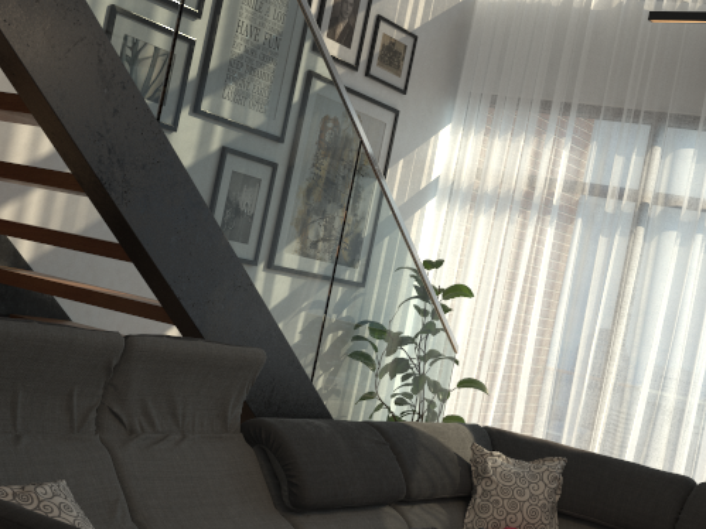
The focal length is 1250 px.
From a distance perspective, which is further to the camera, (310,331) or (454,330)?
(454,330)

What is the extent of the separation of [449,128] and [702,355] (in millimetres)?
2017

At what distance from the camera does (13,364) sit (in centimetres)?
314

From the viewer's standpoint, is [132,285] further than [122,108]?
Yes

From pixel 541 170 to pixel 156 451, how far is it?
12.4ft

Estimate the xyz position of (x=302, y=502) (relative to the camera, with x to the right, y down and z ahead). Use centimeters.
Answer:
(-15, 73, 386)

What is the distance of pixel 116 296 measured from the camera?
4220 millimetres

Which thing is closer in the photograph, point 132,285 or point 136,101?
point 136,101

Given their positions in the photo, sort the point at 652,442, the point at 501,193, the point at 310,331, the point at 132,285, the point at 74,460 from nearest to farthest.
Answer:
the point at 74,460, the point at 310,331, the point at 132,285, the point at 652,442, the point at 501,193

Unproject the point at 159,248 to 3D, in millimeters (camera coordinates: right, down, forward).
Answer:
(-563, -48, 3697)

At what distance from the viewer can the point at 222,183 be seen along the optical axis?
395cm

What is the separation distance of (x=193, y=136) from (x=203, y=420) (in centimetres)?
86

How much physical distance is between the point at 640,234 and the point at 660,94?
0.76 meters

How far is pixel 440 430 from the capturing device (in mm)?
4860

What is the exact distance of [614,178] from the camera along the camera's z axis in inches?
261

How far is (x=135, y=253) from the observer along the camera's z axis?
370cm

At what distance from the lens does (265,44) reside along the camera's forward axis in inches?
158

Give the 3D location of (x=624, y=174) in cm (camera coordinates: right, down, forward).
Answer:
(148, -49, 676)

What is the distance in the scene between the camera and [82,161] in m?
3.42

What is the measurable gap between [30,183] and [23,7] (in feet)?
2.53

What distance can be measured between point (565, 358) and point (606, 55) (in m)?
1.67

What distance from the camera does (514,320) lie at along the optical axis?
269 inches

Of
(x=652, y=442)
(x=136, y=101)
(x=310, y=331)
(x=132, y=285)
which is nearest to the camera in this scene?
(x=136, y=101)
